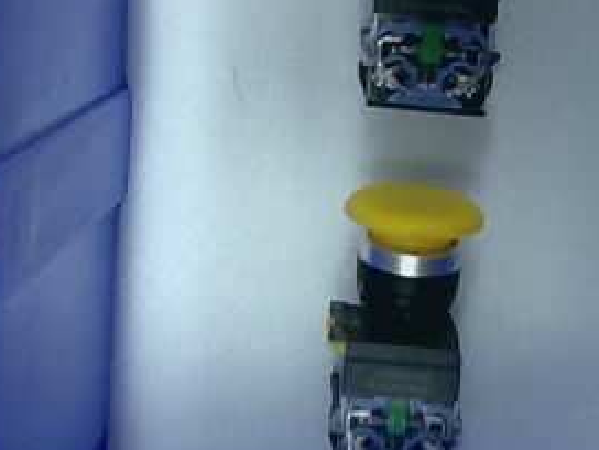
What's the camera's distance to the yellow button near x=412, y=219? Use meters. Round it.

about 0.28 meters

